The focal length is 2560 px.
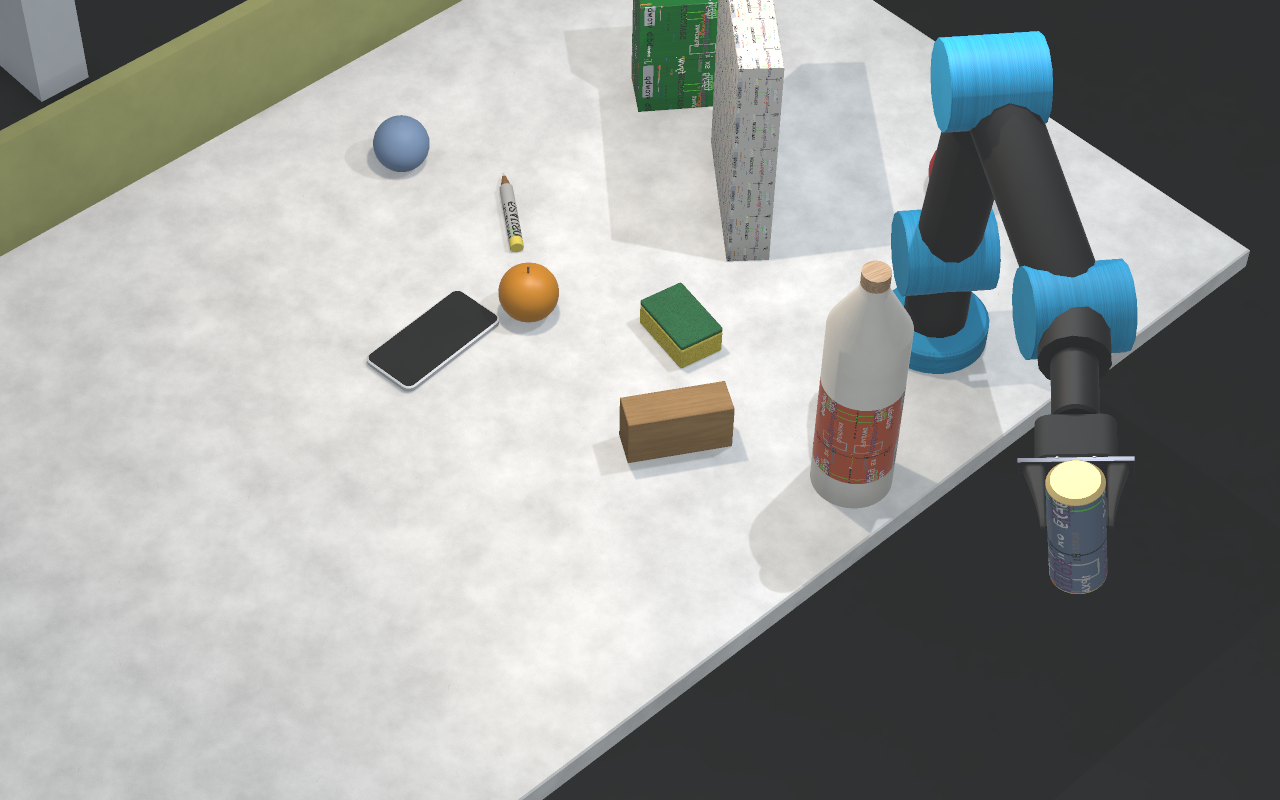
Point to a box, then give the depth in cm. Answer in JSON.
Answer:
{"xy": [746, 124], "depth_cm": 279.1}

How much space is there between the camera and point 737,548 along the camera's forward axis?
2.666 metres

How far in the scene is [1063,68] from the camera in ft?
13.864

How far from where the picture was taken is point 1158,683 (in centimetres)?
339.8

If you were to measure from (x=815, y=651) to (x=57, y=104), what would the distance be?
123.9 cm

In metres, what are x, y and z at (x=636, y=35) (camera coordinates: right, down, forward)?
(-0.004, -0.436, 3.064)

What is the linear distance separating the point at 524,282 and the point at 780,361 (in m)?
0.297

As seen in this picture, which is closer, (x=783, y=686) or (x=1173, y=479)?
(x=783, y=686)

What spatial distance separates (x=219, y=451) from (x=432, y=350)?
0.864ft

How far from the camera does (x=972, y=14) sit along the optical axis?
4314 millimetres

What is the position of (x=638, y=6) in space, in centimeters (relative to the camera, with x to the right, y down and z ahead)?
(-0.2, -46.4, 301.7)

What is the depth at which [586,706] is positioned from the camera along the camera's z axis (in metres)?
2.530

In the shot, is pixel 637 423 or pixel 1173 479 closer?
pixel 637 423

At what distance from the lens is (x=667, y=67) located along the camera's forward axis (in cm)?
306.8

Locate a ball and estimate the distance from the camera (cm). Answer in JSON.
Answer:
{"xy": [401, 143], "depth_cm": 298.8}

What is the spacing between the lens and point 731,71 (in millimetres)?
2807

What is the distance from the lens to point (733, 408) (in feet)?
8.905

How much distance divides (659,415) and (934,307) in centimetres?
33.3

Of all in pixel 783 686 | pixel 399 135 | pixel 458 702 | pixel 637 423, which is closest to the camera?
pixel 458 702
